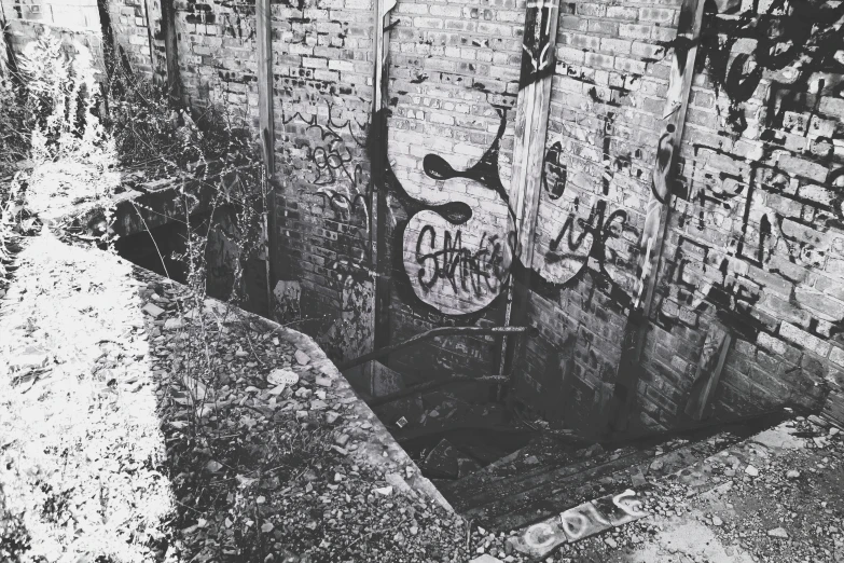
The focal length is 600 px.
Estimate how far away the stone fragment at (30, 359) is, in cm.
307.6
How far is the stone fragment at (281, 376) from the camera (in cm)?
321.1
